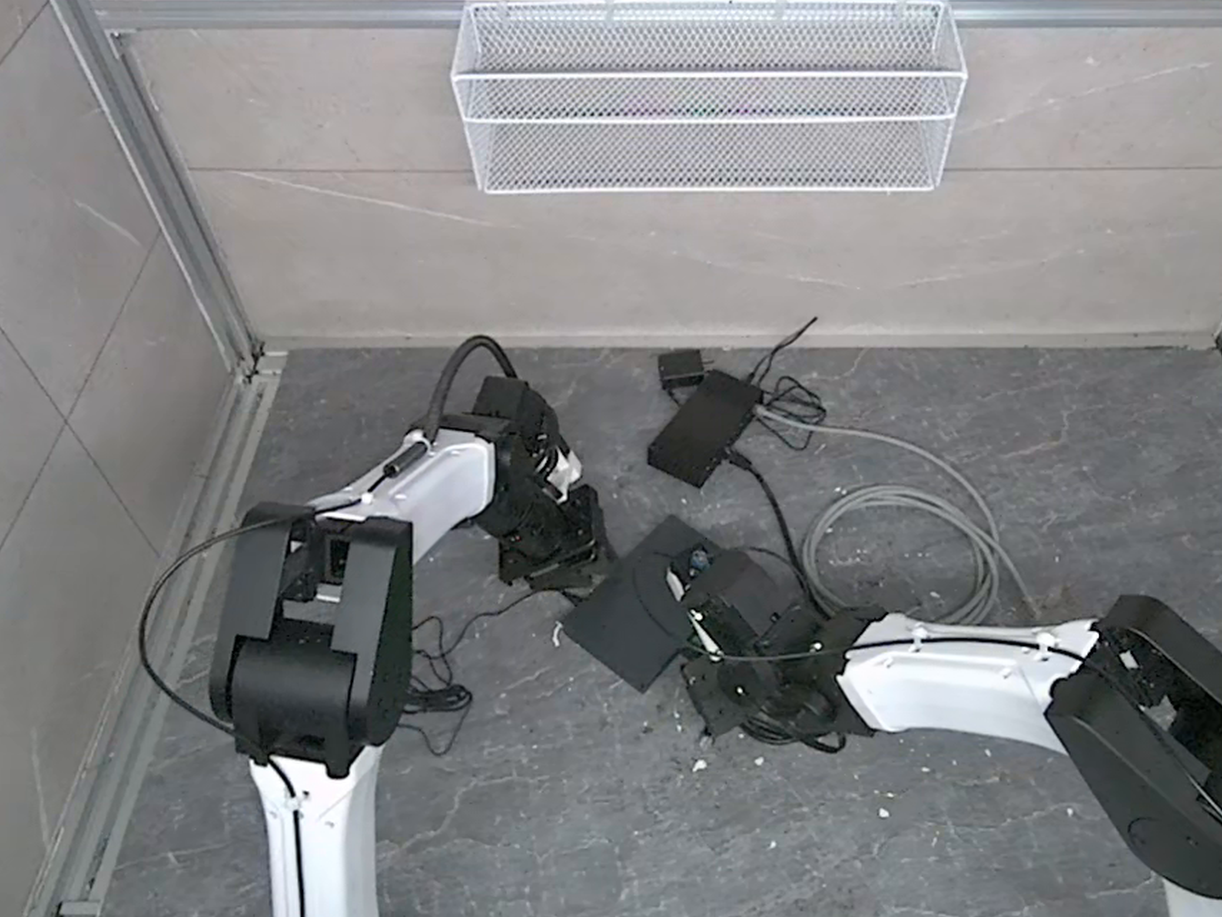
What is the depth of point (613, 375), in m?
1.21
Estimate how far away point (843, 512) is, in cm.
106.9
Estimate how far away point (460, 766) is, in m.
0.91
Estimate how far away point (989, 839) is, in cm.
87.1
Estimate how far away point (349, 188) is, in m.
1.10
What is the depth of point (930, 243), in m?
1.17
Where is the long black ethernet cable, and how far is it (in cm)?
(730, 452), 112.2 cm
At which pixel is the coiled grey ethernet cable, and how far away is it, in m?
(986, 538), 1.044 m
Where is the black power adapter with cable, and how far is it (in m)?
(680, 369), 1.200 m
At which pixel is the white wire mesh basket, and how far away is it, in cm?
(538, 115), 95.9 cm
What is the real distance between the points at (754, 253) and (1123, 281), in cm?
43.2
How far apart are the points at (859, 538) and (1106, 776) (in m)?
0.56
